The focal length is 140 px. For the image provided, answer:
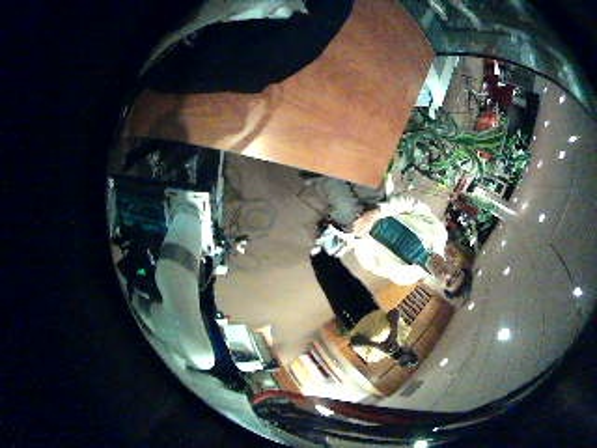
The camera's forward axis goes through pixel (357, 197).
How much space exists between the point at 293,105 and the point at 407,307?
6108mm

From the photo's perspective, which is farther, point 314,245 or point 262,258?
point 314,245

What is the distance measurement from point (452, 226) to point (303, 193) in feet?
20.539

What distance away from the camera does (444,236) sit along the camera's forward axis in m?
0.771

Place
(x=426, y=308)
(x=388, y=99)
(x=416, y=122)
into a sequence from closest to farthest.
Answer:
(x=388, y=99), (x=416, y=122), (x=426, y=308)

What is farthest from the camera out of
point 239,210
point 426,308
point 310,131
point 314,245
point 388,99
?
point 426,308

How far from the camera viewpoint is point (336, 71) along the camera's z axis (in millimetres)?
232

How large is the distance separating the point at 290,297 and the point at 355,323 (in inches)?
53.11

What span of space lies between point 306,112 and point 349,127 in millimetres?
111

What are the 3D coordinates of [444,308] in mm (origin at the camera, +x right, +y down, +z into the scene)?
(3319, 4274, 3859)

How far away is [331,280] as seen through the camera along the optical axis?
1.183 m

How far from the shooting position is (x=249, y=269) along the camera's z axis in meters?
1.073

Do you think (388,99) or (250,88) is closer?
(250,88)

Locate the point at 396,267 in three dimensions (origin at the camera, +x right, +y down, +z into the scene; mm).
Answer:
(224, 414, 752)

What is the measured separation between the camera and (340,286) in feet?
3.701

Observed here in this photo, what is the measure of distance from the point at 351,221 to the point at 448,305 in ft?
20.638

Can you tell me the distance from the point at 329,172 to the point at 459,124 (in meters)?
3.704

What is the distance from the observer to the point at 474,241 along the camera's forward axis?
488.6 cm

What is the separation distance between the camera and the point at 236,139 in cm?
18.5

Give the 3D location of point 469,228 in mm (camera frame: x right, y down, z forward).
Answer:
(4549, 1288, 4720)

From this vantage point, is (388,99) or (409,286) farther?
(409,286)

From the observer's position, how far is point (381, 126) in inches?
14.74

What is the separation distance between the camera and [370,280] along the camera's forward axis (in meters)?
3.094
